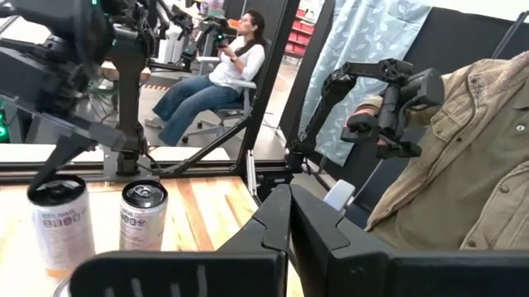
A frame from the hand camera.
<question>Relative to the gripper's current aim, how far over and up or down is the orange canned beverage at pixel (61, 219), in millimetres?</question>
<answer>Left 228 mm and down 109 mm.</answer>
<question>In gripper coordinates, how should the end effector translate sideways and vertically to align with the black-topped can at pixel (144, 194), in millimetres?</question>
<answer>Left 165 mm and down 112 mm.</answer>
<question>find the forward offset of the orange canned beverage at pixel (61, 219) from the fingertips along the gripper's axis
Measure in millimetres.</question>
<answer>About 142 mm.</answer>
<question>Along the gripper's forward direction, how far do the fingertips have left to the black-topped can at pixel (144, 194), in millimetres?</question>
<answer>About 201 mm.</answer>
